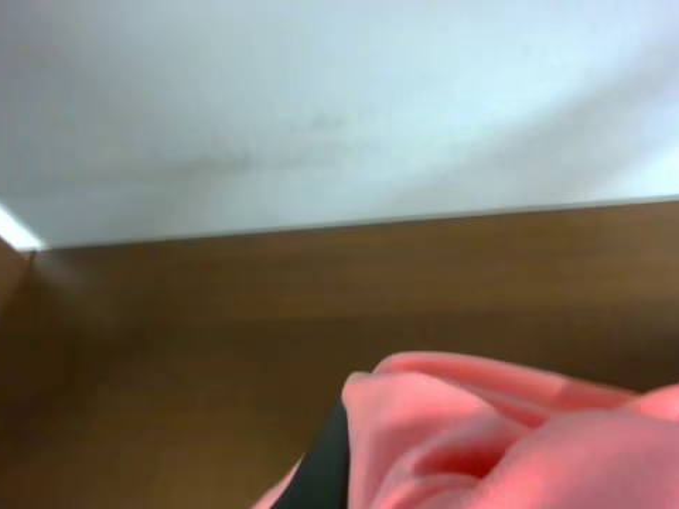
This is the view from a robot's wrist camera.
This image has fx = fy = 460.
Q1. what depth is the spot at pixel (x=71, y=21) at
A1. I'd say 46.1 cm.

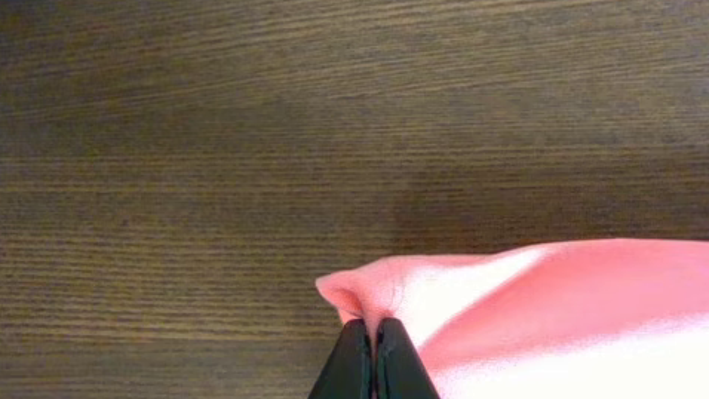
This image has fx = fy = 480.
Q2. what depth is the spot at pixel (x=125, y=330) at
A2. I'd say 19.1 cm.

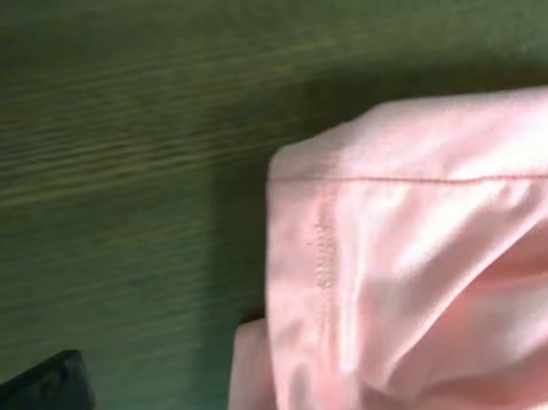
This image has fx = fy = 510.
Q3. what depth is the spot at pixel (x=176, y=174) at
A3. I'd say 17.1 cm.

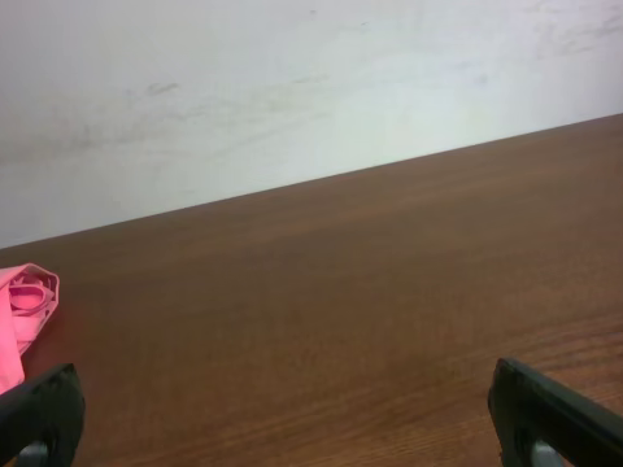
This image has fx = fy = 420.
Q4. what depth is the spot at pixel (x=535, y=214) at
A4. I'd say 47.4 cm.

